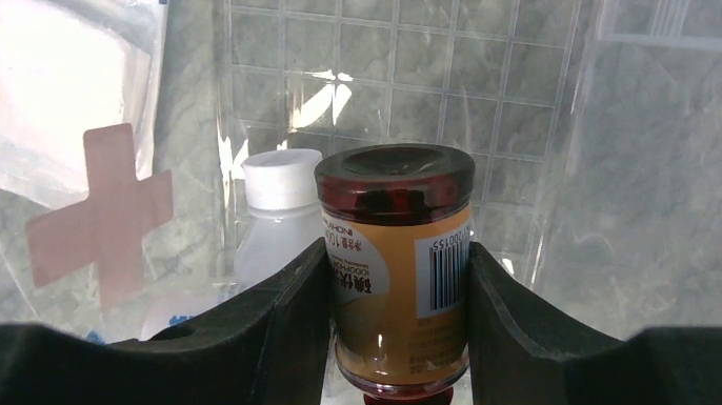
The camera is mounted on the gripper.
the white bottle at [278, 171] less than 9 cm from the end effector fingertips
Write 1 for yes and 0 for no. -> 1
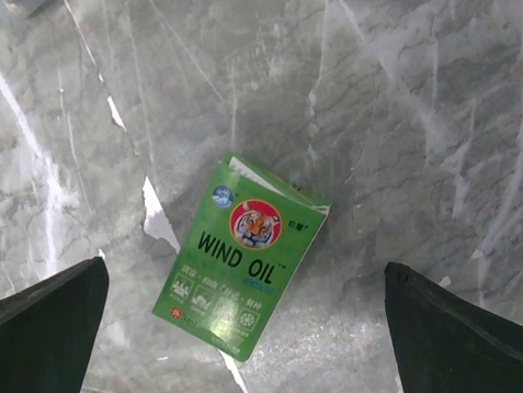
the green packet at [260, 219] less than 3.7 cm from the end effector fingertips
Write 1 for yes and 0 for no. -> 1
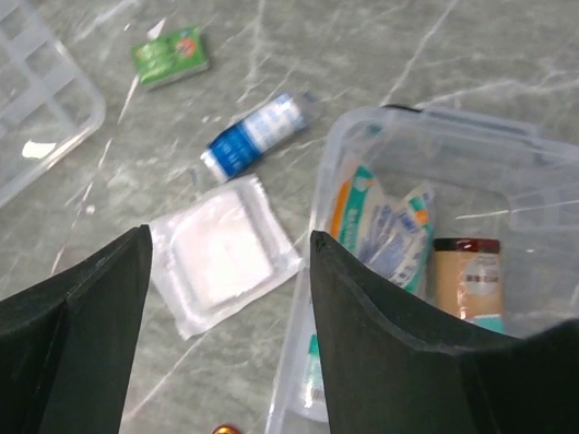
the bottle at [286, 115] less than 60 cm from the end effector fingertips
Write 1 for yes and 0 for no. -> 1
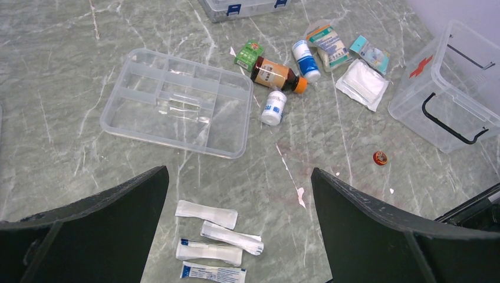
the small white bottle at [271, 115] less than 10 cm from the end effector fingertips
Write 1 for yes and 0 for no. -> 0
